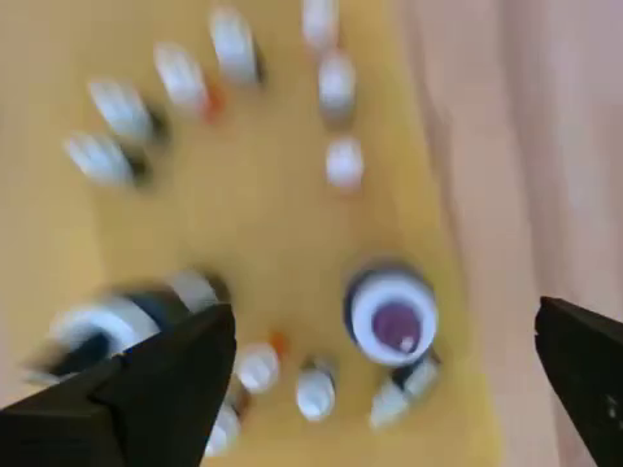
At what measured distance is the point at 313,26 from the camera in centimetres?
20.3

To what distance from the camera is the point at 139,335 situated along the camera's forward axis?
0.425 feet

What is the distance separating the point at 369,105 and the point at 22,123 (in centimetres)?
18.0

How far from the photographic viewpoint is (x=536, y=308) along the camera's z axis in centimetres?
20.8

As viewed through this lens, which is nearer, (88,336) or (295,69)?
(88,336)

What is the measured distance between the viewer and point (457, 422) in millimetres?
215

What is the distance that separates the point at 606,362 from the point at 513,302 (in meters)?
0.14

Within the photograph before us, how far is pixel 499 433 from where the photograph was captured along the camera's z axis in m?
0.21

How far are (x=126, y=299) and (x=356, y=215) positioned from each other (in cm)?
11.5

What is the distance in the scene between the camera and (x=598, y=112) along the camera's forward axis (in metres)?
0.20

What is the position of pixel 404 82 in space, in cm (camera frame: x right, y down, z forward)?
(4.7, -7.6, 20.9)

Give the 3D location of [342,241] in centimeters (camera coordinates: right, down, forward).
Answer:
(1.6, 0.4, 21.6)

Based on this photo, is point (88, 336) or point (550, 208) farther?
point (550, 208)

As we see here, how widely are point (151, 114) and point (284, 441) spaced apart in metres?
0.18

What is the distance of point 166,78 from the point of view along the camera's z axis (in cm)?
19.2

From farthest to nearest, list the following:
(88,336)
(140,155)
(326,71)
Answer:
(140,155) → (326,71) → (88,336)

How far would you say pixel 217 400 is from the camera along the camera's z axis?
0.10m
